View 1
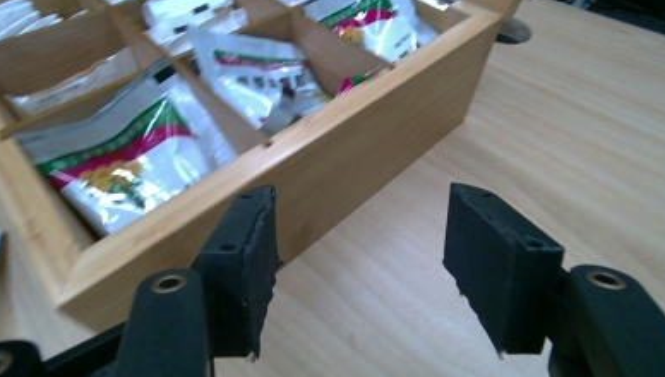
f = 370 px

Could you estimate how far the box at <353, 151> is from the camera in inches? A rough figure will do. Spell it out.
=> Seven inches.
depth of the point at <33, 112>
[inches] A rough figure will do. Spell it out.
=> Seven inches.
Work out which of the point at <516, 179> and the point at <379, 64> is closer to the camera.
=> The point at <379, 64>.
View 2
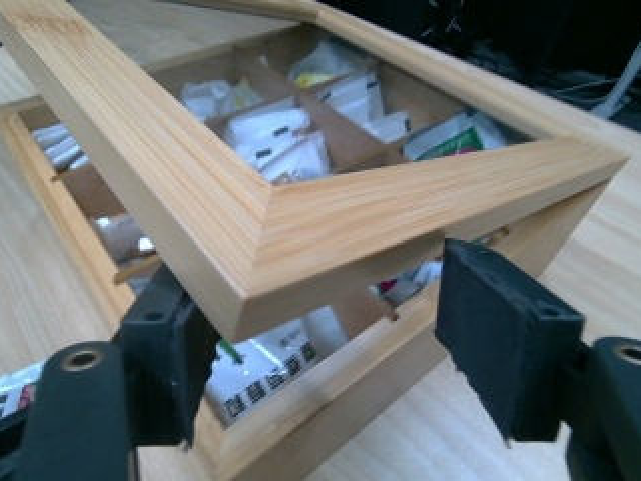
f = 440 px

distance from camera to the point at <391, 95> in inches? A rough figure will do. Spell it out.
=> Eleven inches.
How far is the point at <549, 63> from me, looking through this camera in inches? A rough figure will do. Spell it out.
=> Seventy-four inches.
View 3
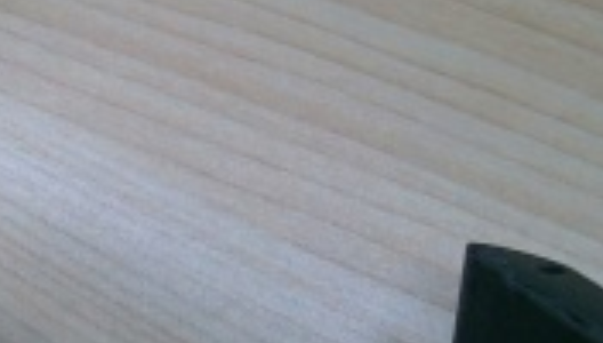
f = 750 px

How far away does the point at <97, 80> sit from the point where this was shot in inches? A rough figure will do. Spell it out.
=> Five inches.
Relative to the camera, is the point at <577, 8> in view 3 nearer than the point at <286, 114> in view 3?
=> No.
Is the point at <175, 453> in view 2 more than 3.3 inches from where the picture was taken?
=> Yes.
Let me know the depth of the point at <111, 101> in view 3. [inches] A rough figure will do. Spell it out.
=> Five inches.
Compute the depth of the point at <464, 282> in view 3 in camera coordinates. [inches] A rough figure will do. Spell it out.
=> Four inches.
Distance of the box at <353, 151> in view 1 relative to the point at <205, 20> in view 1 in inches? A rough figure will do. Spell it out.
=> Five inches.
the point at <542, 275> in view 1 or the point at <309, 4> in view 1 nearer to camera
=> The point at <542, 275> in view 1.
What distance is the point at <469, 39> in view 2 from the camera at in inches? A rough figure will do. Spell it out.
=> Seventy-six inches.
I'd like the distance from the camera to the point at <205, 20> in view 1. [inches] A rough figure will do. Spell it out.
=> Eight inches.
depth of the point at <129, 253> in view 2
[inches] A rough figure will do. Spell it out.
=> Eight inches.
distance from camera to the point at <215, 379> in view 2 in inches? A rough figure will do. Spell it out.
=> Five inches.
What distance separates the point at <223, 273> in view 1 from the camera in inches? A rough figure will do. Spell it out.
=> Three inches.
